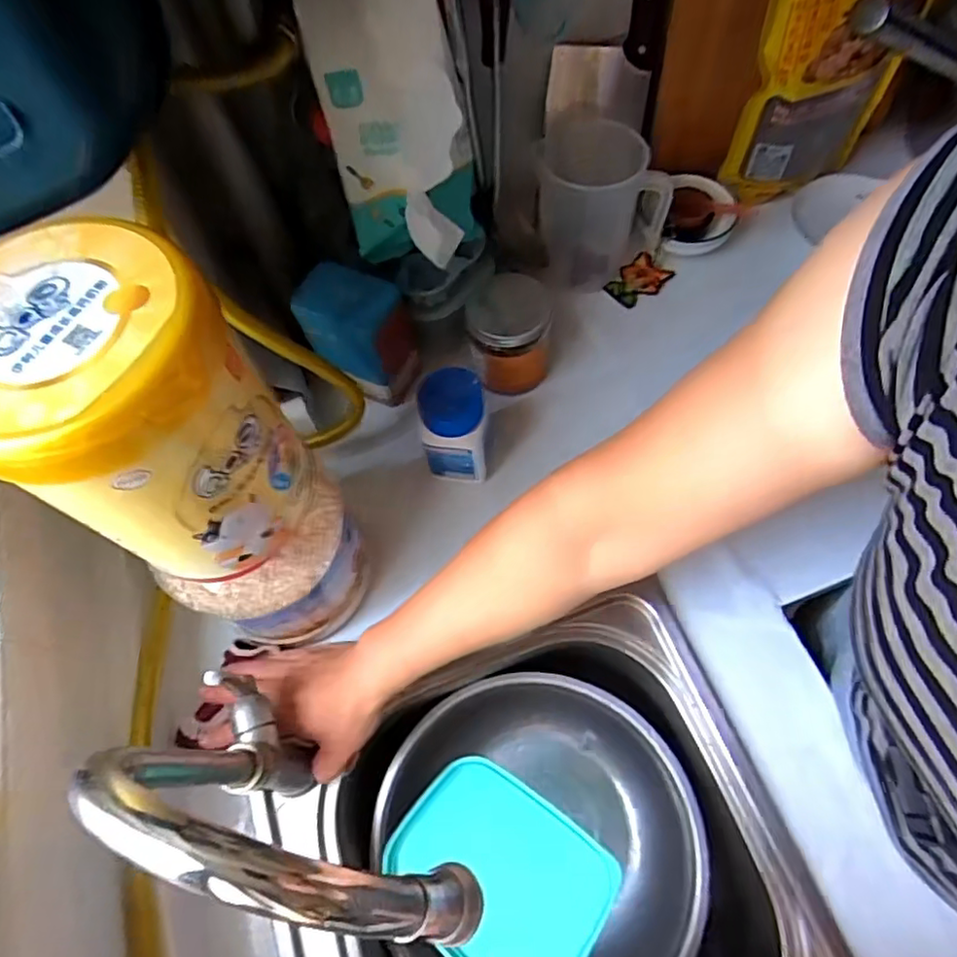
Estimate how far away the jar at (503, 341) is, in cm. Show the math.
Endpoints: (508, 272), (508, 395)
True span ≈ 12.5 cm
Apparent span = 395 − 272 = 123 px
Focal length ≈ 620 px
Depth = focal length × true span / apparent span = 620 × 12.5 / 123 = 63.0 cm
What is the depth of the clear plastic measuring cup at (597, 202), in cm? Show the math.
Endpoints: (597, 117), (597, 288)
True span ≈ 18.5 cm
Apparent span = 288 − 117 = 171 px
Depth = focal length × true span / apparent span = 620 × 18.5 / 171 = 67.1 cm
